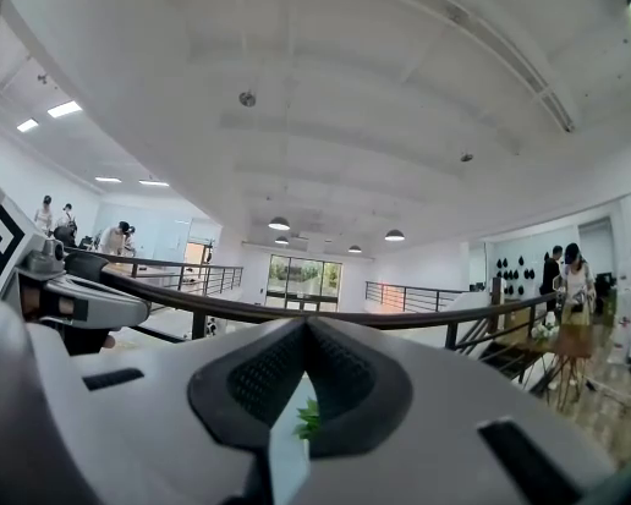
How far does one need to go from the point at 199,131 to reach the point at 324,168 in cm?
270.6

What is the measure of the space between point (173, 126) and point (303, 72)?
1.941 m

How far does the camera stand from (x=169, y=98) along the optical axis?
1406 millimetres

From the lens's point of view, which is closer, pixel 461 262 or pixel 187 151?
pixel 187 151

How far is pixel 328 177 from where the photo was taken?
430.6 centimetres

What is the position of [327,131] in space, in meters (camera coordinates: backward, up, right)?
(-2.885, 2.178, 0.230)

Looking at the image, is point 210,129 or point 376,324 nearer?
point 376,324

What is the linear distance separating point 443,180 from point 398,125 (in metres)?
2.089

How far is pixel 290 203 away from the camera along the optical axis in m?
5.541

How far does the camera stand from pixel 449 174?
3.435 meters

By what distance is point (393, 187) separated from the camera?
434.4cm

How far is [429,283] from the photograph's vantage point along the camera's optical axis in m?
4.675

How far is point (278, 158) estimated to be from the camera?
3742 mm

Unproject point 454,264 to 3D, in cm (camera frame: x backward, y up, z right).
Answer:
(-402.5, -38.3, 345.7)

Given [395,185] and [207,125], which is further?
[395,185]

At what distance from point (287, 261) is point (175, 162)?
17.880 feet

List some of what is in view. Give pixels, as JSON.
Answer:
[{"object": "leaves", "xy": [306, 420]}]

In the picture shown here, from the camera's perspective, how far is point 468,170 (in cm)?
316.8
